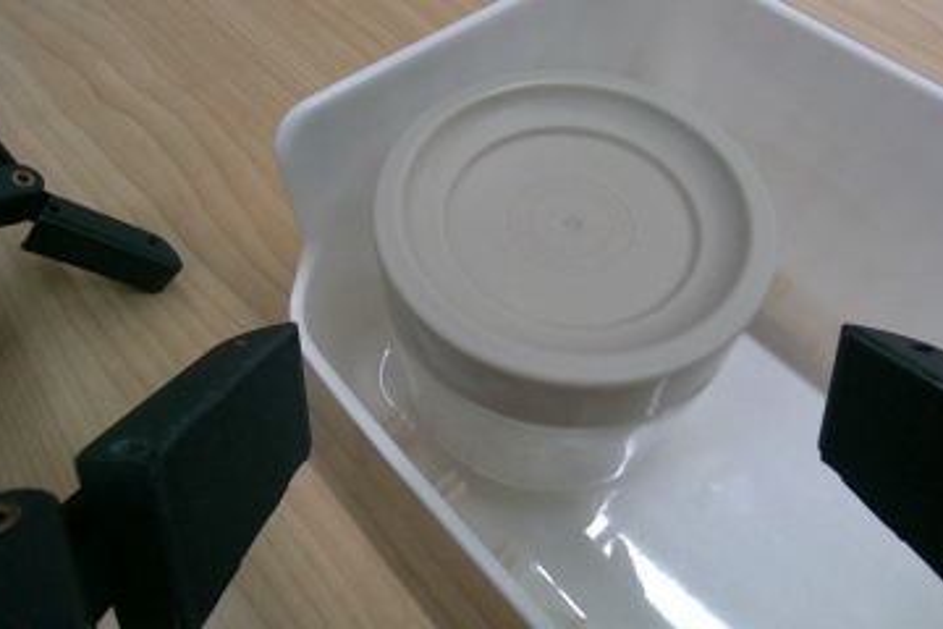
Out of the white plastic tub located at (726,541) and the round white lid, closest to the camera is the round white lid.
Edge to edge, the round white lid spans 7.6 centimeters.
